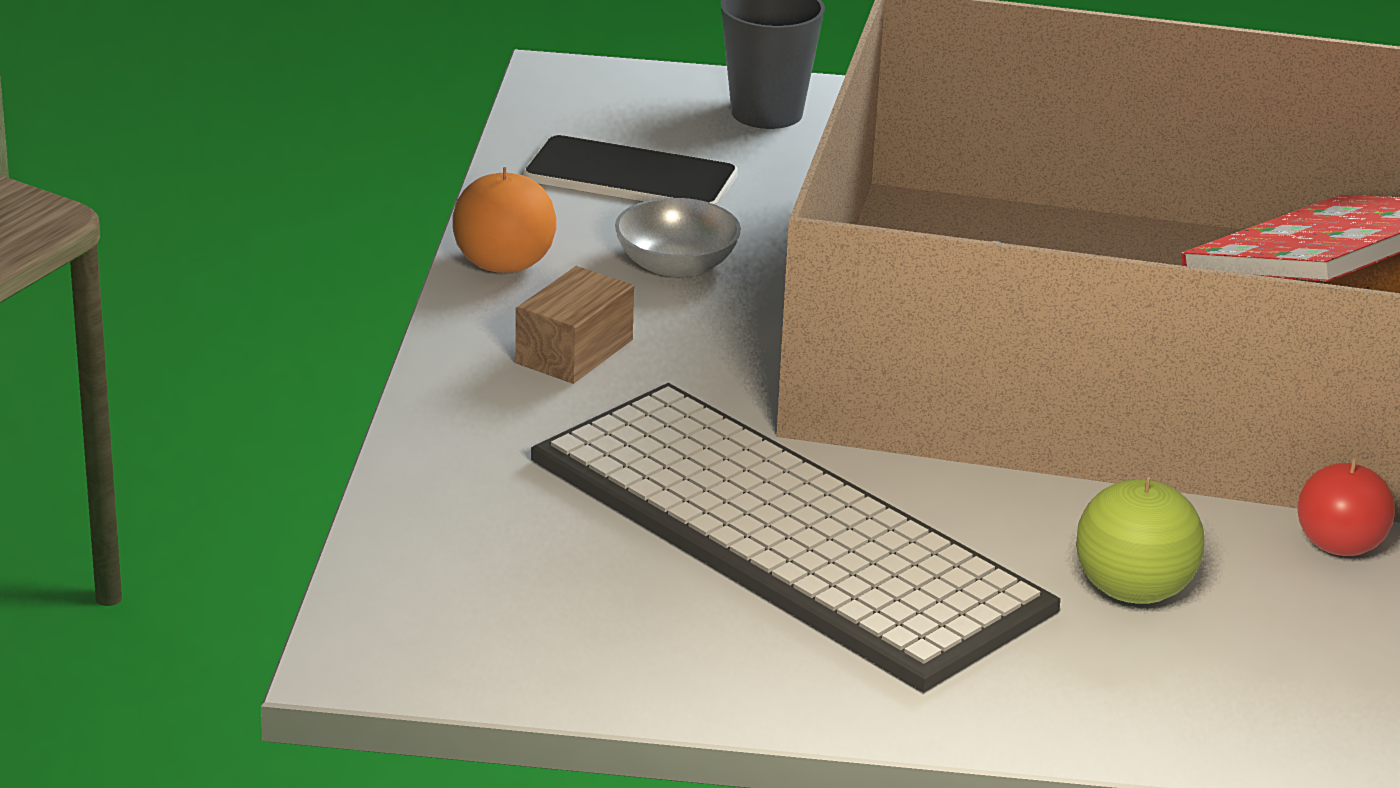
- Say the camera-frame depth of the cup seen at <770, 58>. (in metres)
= 2.55
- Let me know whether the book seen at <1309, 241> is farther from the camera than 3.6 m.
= nope
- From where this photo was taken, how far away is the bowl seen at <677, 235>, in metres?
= 2.41
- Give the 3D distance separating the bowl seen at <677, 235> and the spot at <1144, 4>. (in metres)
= 2.56
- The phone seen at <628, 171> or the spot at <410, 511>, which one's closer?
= spot at <410, 511>
